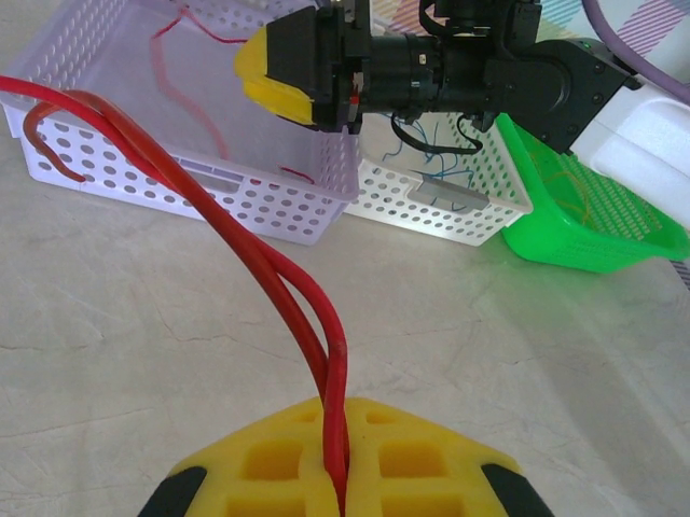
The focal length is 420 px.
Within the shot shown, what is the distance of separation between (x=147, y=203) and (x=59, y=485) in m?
0.206

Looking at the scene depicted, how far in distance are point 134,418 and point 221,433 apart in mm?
55

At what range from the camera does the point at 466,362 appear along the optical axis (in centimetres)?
40.0

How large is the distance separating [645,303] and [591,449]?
0.306 metres

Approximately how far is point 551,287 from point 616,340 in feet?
0.337

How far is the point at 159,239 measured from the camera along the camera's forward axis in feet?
1.121

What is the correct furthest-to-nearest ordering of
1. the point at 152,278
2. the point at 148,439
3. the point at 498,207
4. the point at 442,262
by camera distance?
1. the point at 442,262
2. the point at 498,207
3. the point at 152,278
4. the point at 148,439

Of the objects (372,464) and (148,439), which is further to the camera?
(148,439)

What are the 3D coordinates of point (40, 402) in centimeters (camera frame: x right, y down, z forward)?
(-17.7, 8.4, 24.8)

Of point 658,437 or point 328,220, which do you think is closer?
point 328,220

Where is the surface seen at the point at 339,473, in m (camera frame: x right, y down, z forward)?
(0.000, 0.031, 0.062)

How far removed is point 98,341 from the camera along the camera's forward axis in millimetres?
279

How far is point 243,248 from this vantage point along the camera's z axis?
70 millimetres

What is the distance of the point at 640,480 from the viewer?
404 mm

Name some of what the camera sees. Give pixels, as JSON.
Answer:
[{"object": "looped red cable", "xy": [270, 269]}]

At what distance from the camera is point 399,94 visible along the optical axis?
30.5cm

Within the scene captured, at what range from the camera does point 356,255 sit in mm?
421

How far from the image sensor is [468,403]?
0.374 metres
